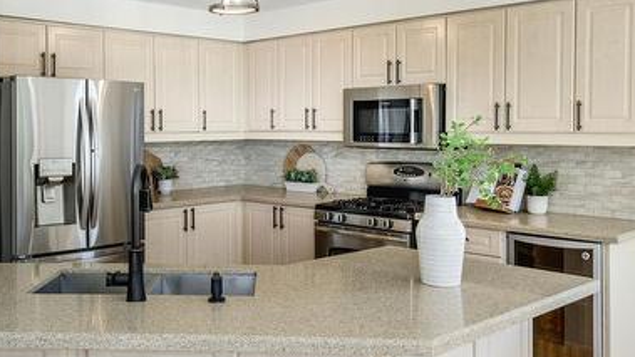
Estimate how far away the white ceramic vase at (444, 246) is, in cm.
217.8
